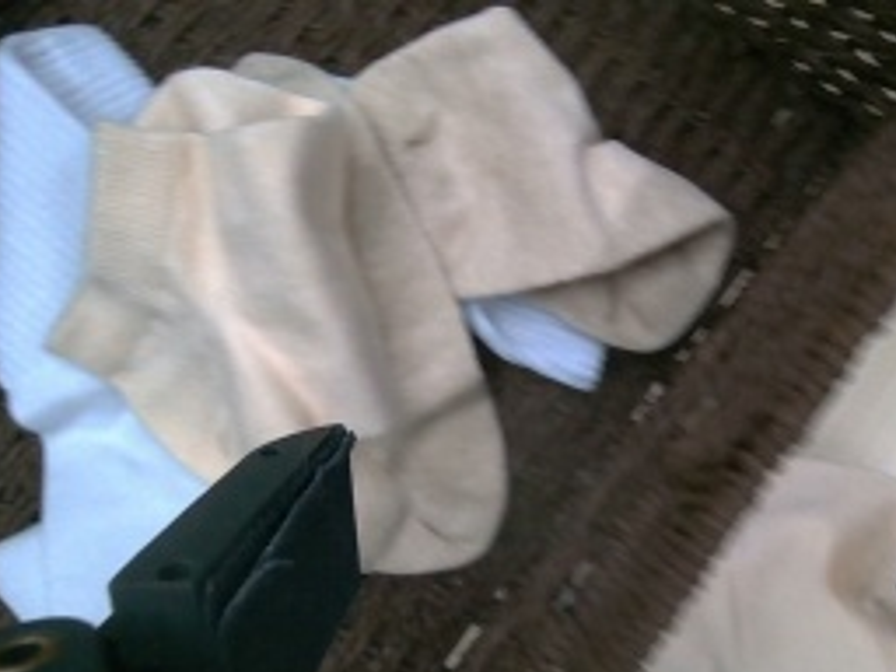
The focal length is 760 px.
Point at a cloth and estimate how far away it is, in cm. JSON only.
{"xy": [316, 204], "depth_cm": 18.5}
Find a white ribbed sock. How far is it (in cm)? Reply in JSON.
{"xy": [68, 82], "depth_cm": 22.0}
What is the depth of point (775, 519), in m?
0.258
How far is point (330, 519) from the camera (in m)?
0.087
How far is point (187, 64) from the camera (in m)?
0.240
